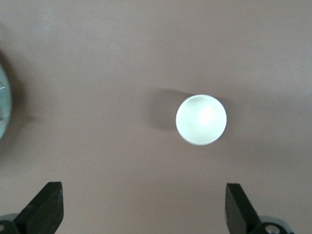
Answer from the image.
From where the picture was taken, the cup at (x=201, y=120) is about 433mm away.
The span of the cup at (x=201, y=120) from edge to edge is 77mm.
